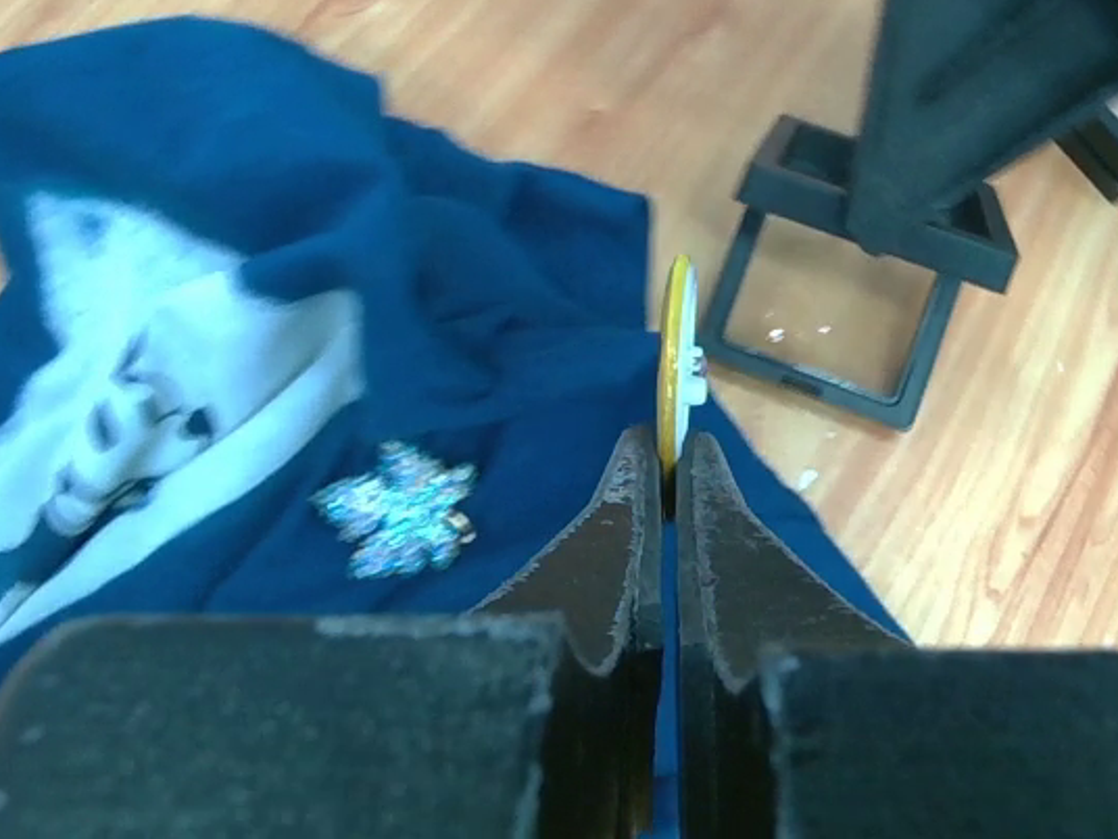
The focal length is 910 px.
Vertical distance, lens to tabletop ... 26.5 cm.
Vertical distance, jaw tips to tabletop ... 11.9 cm.
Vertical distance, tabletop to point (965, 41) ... 11.3 cm.
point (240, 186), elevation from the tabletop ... 7.0 cm.
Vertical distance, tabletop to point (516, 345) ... 5.3 cm.
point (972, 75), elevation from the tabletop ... 10.8 cm.
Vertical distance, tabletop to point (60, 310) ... 2.3 cm.
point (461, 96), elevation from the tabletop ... 0.0 cm.
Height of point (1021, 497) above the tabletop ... 0.0 cm.
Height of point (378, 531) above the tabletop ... 2.3 cm.
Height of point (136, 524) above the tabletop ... 3.1 cm.
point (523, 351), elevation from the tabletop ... 5.3 cm.
